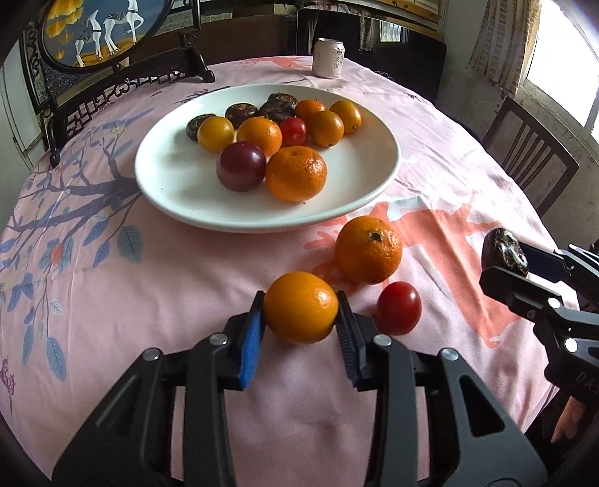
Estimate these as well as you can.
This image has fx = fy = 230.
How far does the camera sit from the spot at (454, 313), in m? about 0.14 m
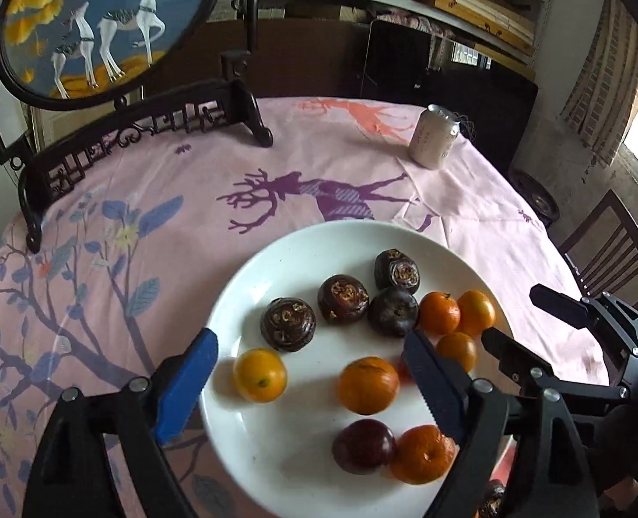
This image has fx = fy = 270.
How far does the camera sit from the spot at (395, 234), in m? about 0.24 m
